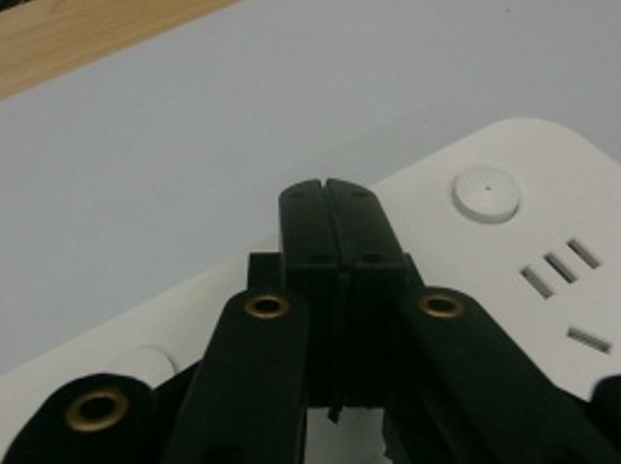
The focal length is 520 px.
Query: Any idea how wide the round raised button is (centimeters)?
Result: 1.5 cm
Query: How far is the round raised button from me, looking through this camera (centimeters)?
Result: 11.6 cm
